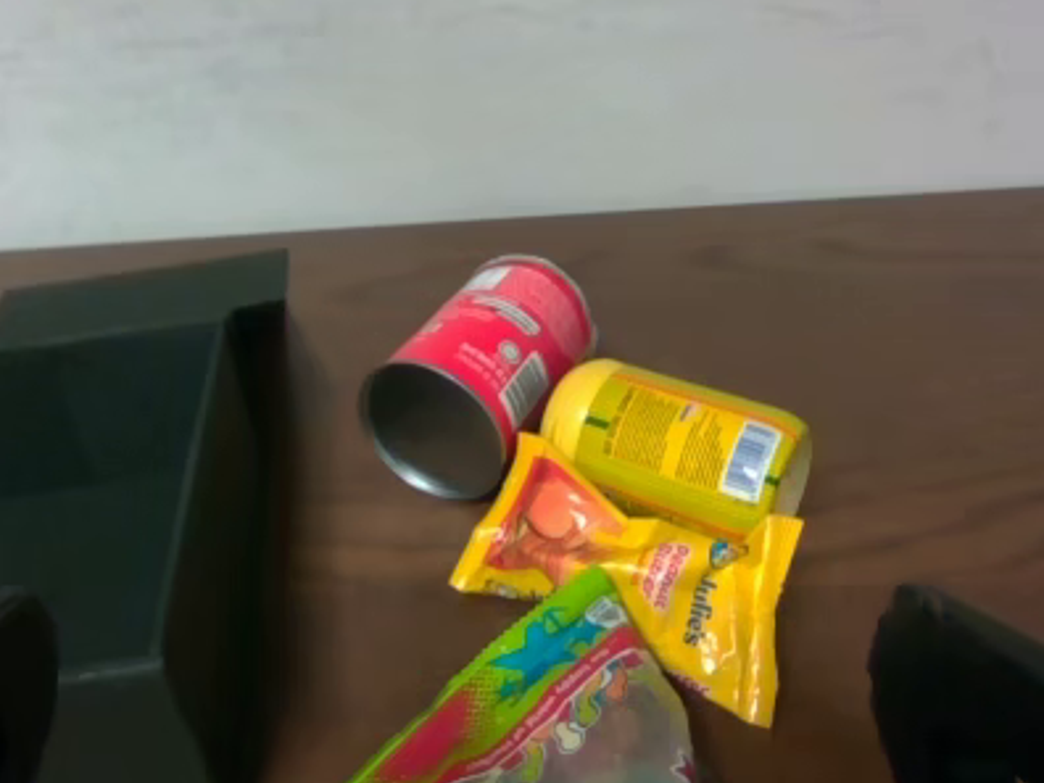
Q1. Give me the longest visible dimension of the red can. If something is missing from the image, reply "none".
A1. Roughly 119mm.

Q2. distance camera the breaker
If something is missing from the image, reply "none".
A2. none

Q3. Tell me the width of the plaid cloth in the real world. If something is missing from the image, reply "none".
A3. none

